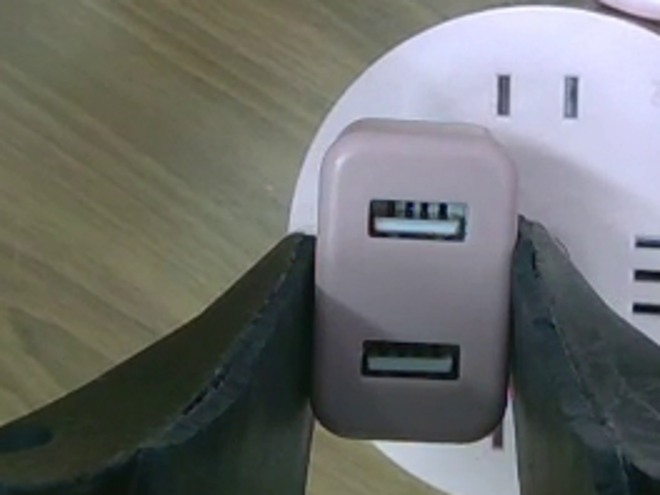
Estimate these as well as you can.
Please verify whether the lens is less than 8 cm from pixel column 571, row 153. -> Nope.
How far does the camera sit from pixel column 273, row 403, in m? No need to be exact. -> About 0.09 m from the camera.
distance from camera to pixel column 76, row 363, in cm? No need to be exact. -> Close to 26 cm.
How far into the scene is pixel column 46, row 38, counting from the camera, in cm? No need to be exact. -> The depth is 24 cm.
